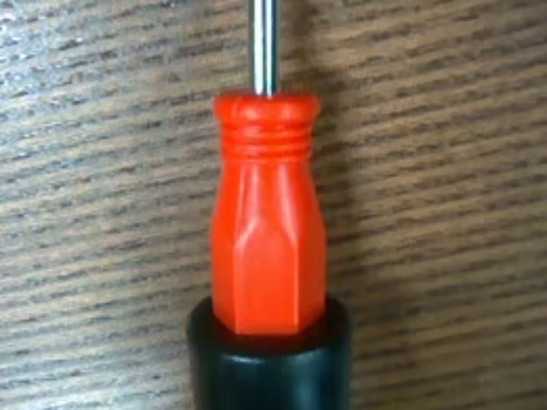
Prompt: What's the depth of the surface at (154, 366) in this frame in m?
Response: 0.088

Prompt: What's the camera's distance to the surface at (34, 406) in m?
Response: 0.090

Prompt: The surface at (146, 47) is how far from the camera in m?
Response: 0.075

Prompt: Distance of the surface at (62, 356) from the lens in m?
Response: 0.087

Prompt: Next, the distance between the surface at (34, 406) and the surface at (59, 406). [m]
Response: 0.003

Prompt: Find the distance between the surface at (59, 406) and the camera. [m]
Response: 0.090

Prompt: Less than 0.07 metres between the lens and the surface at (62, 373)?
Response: no

